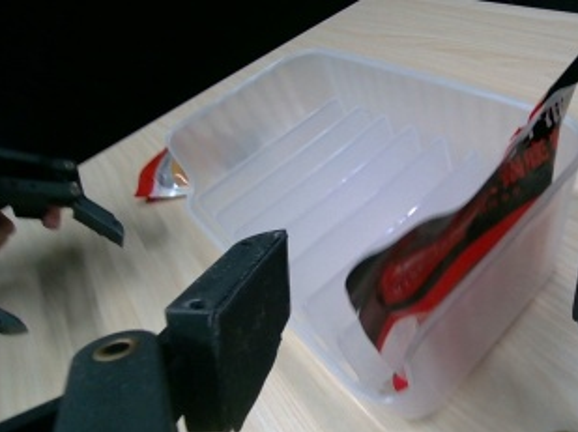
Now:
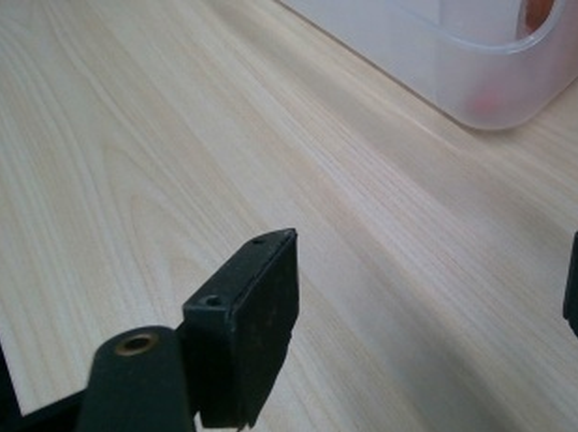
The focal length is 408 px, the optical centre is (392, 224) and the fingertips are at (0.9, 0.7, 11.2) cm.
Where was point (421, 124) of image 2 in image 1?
[364, 408]
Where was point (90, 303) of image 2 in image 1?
out of view
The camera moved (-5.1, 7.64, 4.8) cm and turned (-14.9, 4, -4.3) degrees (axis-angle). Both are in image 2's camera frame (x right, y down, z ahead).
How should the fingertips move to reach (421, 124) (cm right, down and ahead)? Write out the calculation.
In image 1: (364, 408)
Lens distortion: small
Without the rotation = (364, 408) rotated by (14.9, -4, 4.3) degrees = (329, 289)
Parallax in y = 289 - 124 = 165 px
Pixels from centre = 289 - 224 = 65 px
Depth = (focal length * move down - pixels from centre * move ahead) / parallax = (408 * 7.64 - 65 * 4.8) / 165 = (3117.12 - 312) / 165 = 2805.12 / 165 = 17.0 cm
Right of the camera = (x - centre x) * depth / focal length = (421 - 392) * 17.0 / 408 = 1.2 cm
Down from the camera = (y - centre y) * depth / focal length = (124 - 224) * 17.0 / 408 = -4.2 cm
Offset = (right, down, depth) - fingertips = (1.2, -4.2, 17.0) - (0.9, 0.7, 11.2) = (0.3, -4.9, 5.8) cm
Between the fingers? no
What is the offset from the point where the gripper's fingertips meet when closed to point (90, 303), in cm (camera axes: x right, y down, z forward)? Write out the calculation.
In image 1: out of view, so can't triangulate
Estimated depth ~ 16.0 cm
Right of the camera ~ -12.0 cm
Down from the camera ~ 3.2 cm
Offset = (right, down, depth) - fingertips = (-12.0, 3.2, 16.0) - (0.9, 0.7, 11.2) = (-12.9, 2.5, 4.8) cm
Between the fingers? no
